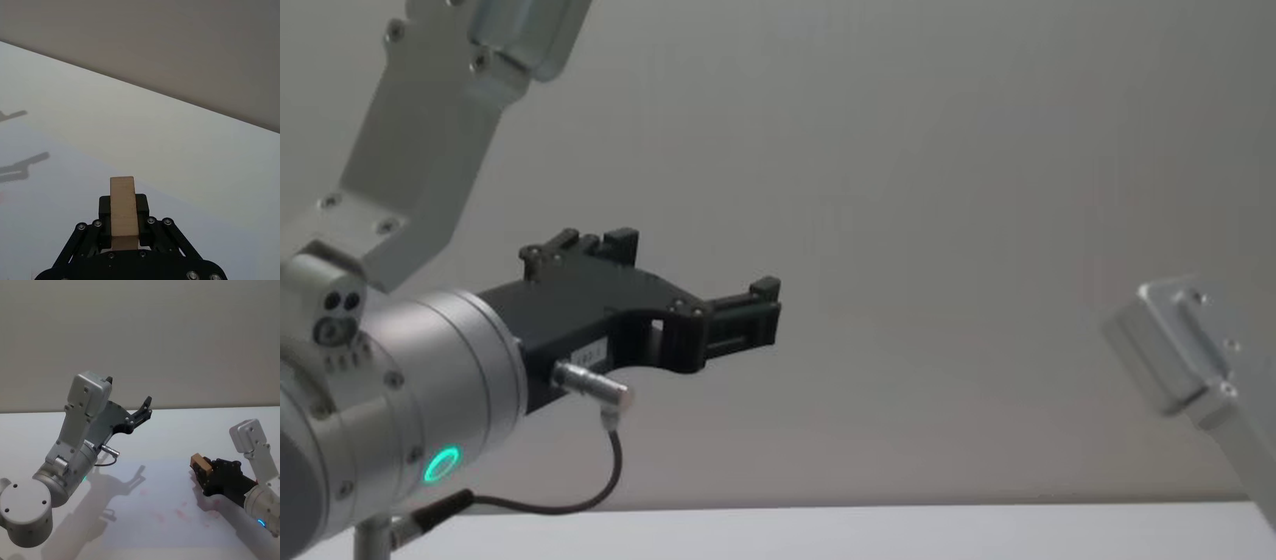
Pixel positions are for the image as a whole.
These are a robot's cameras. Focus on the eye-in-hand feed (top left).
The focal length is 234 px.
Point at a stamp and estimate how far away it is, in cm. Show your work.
Location: (123, 210)
Edges: (110, 213), (137, 212)
Size in pixels = √((137 - 110)² + (213 - 212)²) = 27 px
Physical size ≈ 1.7 cm
Distance = focal length × physical size / size in pixels = 234 × 1.7 / 27 = 14.7 cm
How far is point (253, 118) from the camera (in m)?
0.336
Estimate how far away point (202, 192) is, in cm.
24.5
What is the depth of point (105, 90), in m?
0.363
